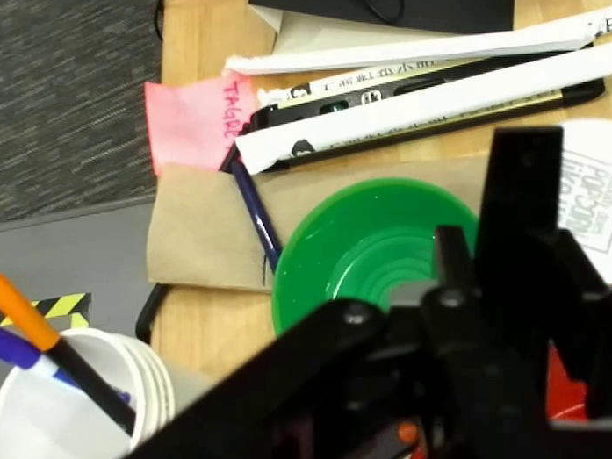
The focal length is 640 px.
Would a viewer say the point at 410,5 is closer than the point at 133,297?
Yes

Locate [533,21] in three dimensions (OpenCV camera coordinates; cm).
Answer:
(14.6, -13.5, 39.6)

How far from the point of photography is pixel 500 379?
3.64 inches

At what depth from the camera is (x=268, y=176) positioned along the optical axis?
428 mm

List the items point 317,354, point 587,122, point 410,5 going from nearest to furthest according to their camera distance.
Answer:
point 317,354 < point 587,122 < point 410,5

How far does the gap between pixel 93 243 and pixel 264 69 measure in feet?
4.40

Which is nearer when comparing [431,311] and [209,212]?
[431,311]

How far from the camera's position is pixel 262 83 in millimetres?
453

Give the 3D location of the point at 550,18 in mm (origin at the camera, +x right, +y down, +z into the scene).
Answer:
(156, -135, 390)

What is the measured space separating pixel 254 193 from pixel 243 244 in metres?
0.03

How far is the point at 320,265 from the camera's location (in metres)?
0.36

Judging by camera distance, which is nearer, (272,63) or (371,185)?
(371,185)

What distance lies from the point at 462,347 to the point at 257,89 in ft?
1.23

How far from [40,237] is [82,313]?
26.3 cm

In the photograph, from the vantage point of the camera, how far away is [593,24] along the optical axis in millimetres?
334

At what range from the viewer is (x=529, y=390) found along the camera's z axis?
0.294ft

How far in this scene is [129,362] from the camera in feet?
0.97

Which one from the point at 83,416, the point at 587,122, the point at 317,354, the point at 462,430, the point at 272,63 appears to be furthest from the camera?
the point at 272,63

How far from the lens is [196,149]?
44.9 cm

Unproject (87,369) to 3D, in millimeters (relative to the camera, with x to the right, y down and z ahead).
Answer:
(-100, 65, 320)

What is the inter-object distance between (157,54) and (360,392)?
5.901 ft

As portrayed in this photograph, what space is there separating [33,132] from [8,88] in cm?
20.7

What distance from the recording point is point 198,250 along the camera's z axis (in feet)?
1.34
